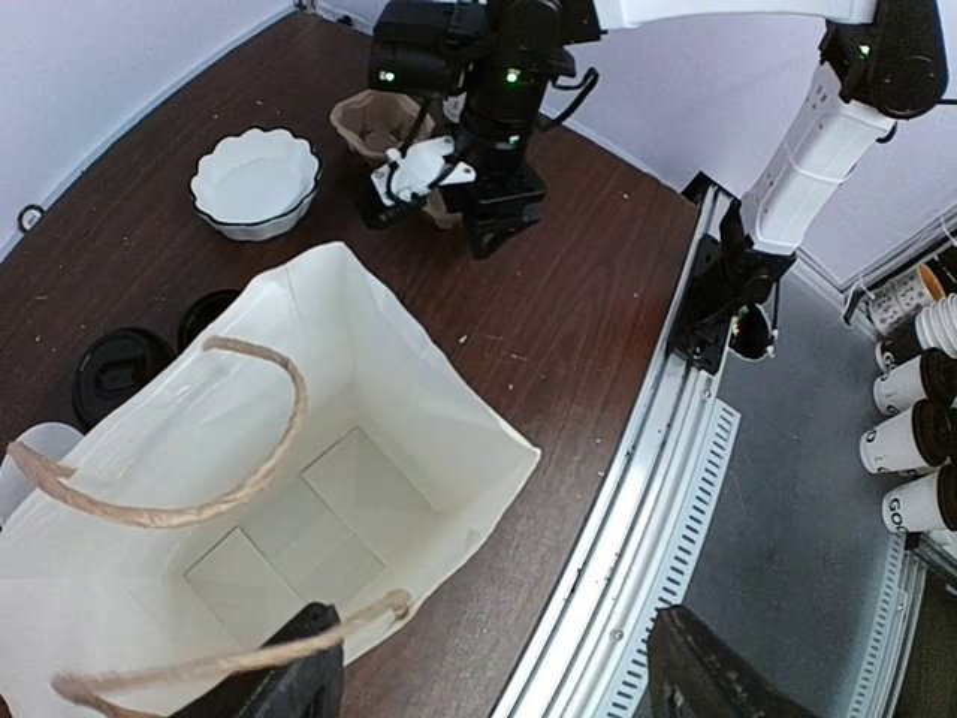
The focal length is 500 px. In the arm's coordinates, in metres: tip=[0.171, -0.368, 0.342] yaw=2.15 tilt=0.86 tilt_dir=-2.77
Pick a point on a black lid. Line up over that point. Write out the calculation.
Black lid: at (121, 362)
Where the gripper would land: (406, 591)
Gap right in the picture ≈ -0.217 m
Gap up in the picture ≈ 0.131 m
Picture right, in the arm's axes = (cos(yaw), sin(yaw)) = (cos(2.15), sin(2.15)) = (-0.547, 0.837)
Picture up, in the arm's axes = (-sin(yaw), cos(yaw)) = (-0.837, -0.547)
Move = gap right · picture right + gap up · picture up = -0.217 · (-0.547, 0.837) + 0.131 · (-0.837, -0.547) = (0.009, -0.253) m
New position = tip + move = (0.171, -0.368) + (0.009, -0.253) = (0.180, -0.621) m
Length of the move = √(0.009² + (-0.253)²) = 0.253 m
Lined up to begin with (within 0.02 m)? 0.253 ≥ 0.02, so no
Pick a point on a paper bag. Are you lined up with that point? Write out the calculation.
Paper bag: at (399, 471)
Where the gripper would land: (406, 591)
Gap right in the picture ≈ -0.009 m
Gap up in the picture ≈ 0.103 m
Picture right, in the arm's axes = (cos(yaw), sin(yaw)) = (cos(2.15), sin(2.15)) = (-0.547, 0.837)
Picture up, in the arm's axes = (-sin(yaw), cos(yaw)) = (-0.837, -0.547)
Move = gap right · picture right + gap up · picture up = -0.009 · (-0.547, 0.837) + 0.103 · (-0.837, -0.547) = (-0.081, -0.064) m
New position = tip + move = (0.171, -0.368) + (-0.081, -0.064) = (0.090, -0.432) m
Length of the move = √((-0.081)² + (-0.064)²) = 0.103 m
Lined up (within 0.02 m)? 0.103 ≥ 0.02, so no
